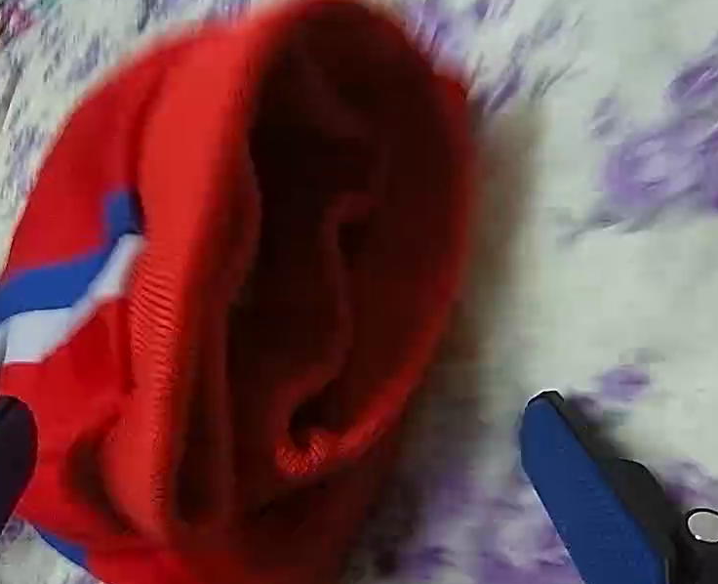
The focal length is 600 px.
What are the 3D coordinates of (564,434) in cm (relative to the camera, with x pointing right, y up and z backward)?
(3.4, -2.3, -9.3)

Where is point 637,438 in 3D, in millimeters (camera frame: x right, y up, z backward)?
(49, -26, -95)

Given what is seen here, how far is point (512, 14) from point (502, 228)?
72mm

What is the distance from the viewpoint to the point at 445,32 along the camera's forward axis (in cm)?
17.3

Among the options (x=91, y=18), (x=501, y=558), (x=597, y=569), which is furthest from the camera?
(x=91, y=18)

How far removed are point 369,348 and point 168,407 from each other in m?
0.043

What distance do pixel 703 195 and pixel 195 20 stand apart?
0.306 meters

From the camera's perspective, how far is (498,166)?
0.136 m

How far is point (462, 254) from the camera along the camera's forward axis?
0.396 ft

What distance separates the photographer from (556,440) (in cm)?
9.4

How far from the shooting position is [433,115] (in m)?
0.124

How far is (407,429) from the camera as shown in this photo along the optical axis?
0.403 feet

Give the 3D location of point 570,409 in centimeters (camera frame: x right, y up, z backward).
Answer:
(3.7, -2.1, -9.9)

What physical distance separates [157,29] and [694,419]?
38.2 centimetres

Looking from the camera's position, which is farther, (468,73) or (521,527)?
(468,73)

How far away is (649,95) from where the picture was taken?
0.118m

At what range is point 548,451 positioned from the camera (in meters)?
0.096

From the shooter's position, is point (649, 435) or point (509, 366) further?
point (509, 366)

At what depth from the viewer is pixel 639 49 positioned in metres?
0.124

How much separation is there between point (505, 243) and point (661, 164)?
3.8cm

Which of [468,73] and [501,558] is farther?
[468,73]

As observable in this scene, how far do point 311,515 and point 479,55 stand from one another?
4.98 inches

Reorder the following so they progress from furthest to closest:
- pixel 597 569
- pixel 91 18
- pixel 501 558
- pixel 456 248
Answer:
pixel 91 18
pixel 456 248
pixel 501 558
pixel 597 569
